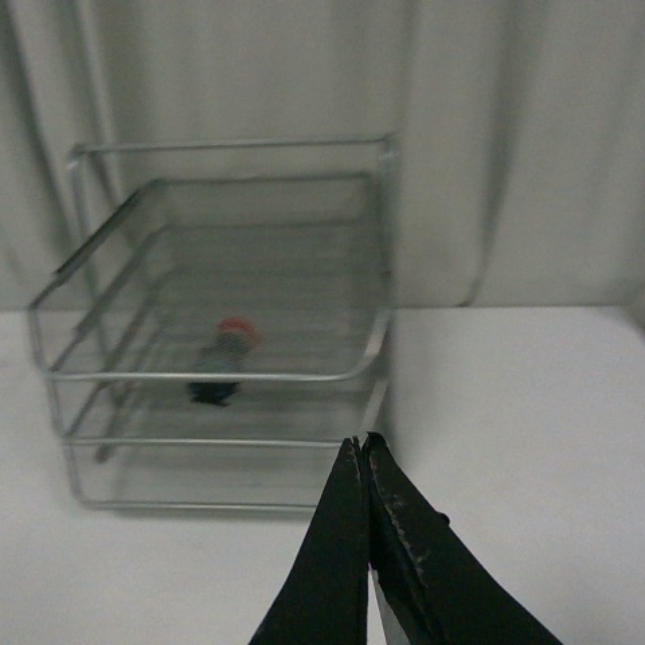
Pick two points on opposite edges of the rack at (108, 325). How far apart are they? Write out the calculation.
Physical size ~ 25.6 cm
Edge pixels: (30, 320), (388, 324)
Apparent size = sqrt((388 - 30)**2 + (324 - 320)**2) = 358 px
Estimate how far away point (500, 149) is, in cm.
55.3
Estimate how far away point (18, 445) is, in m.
0.527
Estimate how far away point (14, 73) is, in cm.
54.7
